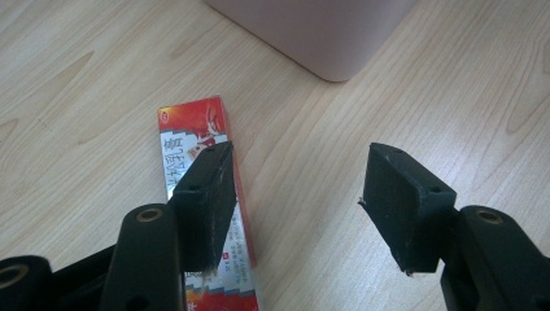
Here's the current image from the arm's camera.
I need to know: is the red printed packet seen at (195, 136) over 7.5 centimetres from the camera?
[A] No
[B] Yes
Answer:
[B]
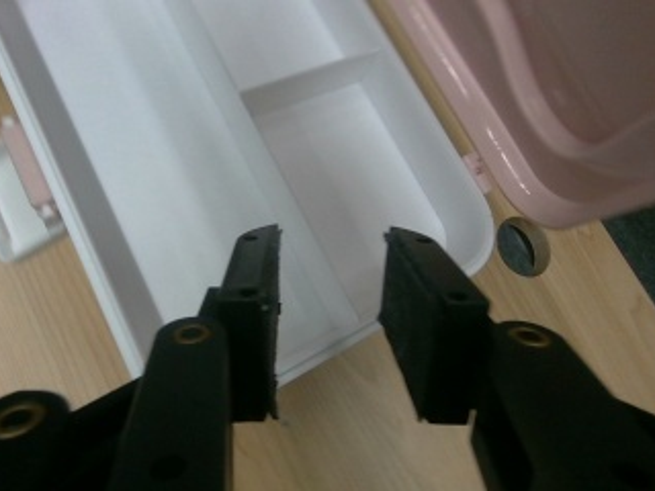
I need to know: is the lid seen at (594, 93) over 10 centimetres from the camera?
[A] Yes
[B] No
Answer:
[A]
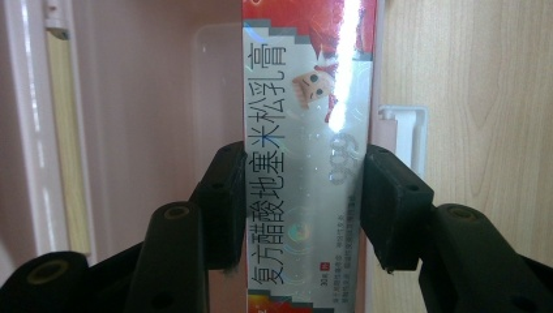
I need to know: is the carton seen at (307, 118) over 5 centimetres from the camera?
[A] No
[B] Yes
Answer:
[B]
